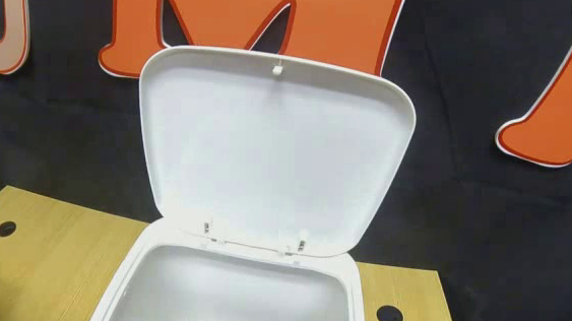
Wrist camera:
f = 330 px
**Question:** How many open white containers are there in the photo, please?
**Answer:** There is one open white container.

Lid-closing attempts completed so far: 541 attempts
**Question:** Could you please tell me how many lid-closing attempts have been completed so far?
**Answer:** So far, 541 attempts have been completed.

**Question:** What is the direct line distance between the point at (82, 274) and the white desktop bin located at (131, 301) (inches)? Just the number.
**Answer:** 9.3

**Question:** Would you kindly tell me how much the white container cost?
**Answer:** Sorry, the photo can't tell me.

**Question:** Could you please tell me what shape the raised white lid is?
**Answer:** It is a four-sided shape with rounded corners, wider at the top than at the bottom.

